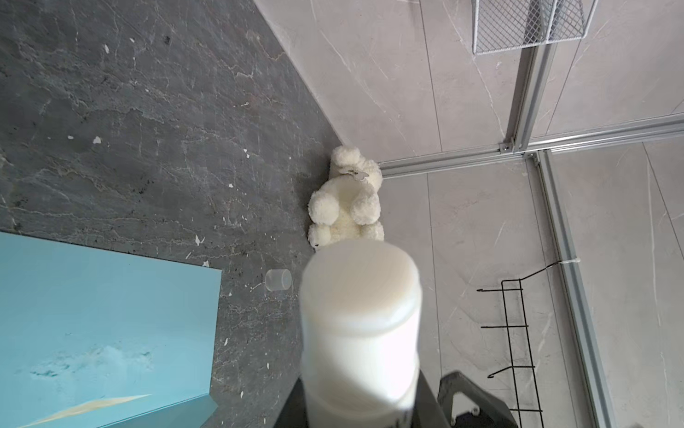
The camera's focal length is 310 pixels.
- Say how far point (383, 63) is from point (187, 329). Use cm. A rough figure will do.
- 51 centimeters
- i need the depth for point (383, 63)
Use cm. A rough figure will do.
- 57 centimeters
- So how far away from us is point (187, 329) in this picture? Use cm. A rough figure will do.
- 29 centimeters
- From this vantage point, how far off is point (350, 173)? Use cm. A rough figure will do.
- 57 centimeters
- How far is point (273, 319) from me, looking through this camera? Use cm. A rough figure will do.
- 41 centimeters
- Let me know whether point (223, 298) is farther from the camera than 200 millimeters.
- yes
